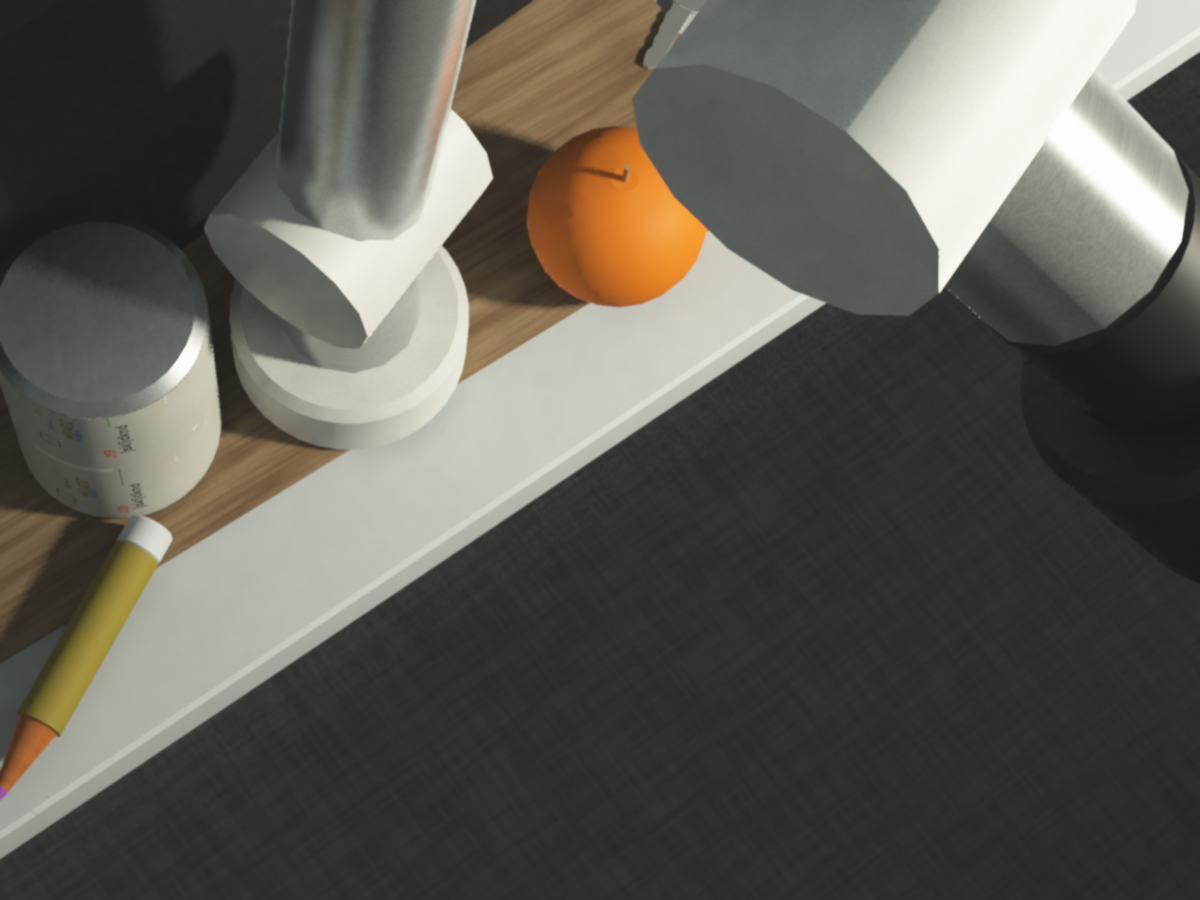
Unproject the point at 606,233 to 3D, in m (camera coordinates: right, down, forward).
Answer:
(0.002, -0.079, 0.994)

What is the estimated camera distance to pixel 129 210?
38.56 inches

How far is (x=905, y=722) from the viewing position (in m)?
1.813

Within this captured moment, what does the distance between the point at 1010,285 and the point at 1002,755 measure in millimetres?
1317

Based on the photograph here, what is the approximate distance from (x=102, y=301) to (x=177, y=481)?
0.095 m

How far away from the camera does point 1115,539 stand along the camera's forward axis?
1.873m

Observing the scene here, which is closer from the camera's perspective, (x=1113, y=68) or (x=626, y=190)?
(x=626, y=190)

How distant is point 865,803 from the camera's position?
5.877 ft

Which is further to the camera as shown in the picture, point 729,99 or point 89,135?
point 89,135

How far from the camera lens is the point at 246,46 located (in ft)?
3.088

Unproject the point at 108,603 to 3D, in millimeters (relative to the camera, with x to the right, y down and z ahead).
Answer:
(-176, 55, 970)

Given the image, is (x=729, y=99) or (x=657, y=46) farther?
(x=657, y=46)

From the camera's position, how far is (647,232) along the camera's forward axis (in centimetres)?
99.6

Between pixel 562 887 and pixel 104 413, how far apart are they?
0.914 m

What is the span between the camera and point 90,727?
38.34 inches

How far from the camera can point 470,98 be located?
1074mm

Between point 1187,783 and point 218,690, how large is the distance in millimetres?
996
